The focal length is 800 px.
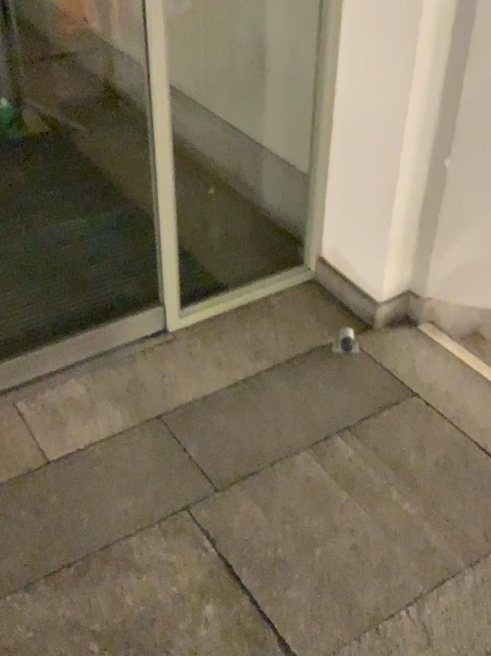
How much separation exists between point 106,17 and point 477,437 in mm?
3246

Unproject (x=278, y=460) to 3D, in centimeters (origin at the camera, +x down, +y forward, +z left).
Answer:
(39, 236, -10)

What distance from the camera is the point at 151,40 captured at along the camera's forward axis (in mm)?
2268

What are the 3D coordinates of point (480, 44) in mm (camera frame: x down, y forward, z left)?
(-861, 2386, -715)

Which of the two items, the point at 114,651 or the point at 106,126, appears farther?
the point at 106,126

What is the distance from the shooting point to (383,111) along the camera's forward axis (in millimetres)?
2532

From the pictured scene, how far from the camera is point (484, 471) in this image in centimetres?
233

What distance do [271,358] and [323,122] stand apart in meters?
0.82

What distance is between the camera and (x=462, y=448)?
7.89 feet

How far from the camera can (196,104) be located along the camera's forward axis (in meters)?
3.82

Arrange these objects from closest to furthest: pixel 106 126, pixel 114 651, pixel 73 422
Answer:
1. pixel 114 651
2. pixel 73 422
3. pixel 106 126

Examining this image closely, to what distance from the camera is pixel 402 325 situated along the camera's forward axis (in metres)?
2.87

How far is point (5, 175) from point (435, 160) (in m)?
2.11

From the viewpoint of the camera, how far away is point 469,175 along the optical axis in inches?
107

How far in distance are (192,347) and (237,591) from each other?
952 millimetres

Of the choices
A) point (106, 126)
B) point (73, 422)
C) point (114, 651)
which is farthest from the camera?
point (106, 126)

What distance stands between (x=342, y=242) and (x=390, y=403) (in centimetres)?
64

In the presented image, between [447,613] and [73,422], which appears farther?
[73,422]

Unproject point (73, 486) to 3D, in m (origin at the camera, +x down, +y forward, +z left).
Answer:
(0.45, 2.27, 0.49)

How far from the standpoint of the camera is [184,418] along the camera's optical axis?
249 centimetres

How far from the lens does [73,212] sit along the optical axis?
347cm

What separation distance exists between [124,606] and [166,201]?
125 cm
